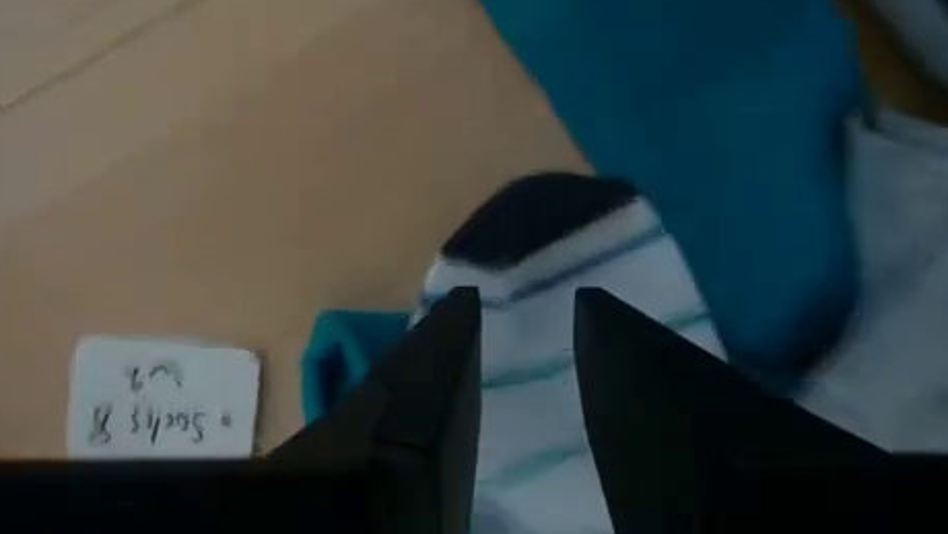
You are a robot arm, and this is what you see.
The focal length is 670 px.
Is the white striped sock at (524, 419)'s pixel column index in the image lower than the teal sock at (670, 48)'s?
yes
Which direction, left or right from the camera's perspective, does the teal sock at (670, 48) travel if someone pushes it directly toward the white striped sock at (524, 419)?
left
